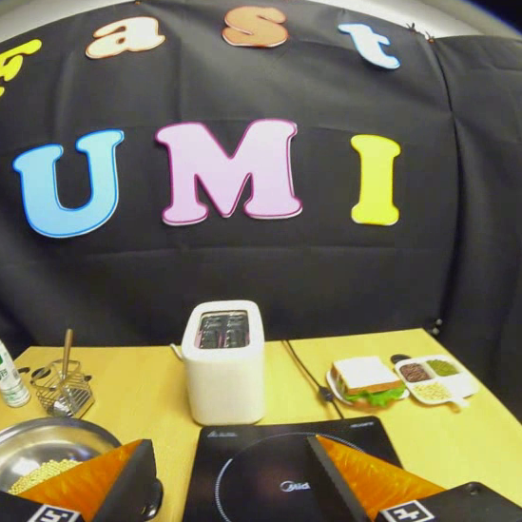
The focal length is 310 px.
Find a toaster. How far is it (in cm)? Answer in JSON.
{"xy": [224, 333], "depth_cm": 51.5}
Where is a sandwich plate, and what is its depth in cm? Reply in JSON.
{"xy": [360, 402], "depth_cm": 48.4}
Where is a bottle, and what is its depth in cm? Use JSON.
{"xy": [1, 364], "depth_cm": 49.2}
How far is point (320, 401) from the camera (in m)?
0.54
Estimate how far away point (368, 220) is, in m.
0.79
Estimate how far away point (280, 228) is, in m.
0.79
